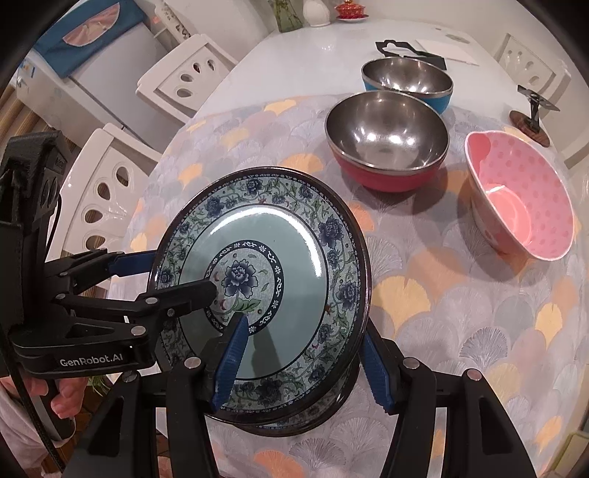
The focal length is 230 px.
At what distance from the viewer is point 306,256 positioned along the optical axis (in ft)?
0.442

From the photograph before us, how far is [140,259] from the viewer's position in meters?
0.160

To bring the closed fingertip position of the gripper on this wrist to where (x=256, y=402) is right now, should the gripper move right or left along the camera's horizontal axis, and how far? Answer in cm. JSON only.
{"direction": "left", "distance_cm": 2.5}

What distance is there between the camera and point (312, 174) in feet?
0.800

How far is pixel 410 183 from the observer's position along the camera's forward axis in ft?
0.539

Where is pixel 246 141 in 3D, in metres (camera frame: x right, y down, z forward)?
(-0.074, -0.176, 0.299)

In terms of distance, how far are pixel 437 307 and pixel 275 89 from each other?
443 mm

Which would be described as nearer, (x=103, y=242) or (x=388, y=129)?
(x=388, y=129)

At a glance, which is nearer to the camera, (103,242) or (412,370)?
(412,370)

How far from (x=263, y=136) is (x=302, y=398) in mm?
317

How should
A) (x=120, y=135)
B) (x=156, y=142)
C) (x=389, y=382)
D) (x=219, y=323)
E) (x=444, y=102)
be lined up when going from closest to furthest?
(x=389, y=382) → (x=219, y=323) → (x=444, y=102) → (x=120, y=135) → (x=156, y=142)

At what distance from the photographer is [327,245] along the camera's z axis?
0.421 feet

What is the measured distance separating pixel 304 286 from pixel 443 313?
13.0 cm

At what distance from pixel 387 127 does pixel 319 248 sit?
0.168 metres

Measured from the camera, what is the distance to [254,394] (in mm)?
117

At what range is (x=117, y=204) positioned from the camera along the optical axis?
40.5cm

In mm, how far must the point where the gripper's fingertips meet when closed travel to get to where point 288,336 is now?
10

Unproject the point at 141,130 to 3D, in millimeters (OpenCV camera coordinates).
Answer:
(-703, -592, 733)

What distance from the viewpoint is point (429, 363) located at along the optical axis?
15.5 cm

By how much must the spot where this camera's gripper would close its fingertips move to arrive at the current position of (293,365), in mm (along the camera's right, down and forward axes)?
(-2, 23, -11)

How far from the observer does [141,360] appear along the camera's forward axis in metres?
0.074

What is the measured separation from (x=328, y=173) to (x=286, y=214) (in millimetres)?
121

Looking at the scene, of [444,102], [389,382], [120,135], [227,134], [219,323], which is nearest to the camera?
[389,382]

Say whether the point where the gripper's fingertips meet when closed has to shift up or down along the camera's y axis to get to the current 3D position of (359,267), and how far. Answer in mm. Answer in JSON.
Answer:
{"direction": "up", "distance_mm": 33}

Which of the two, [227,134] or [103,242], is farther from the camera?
[103,242]

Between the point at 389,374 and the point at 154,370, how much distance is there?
0.301 metres

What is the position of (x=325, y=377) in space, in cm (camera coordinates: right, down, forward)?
(1.4, 5.8, 10.2)
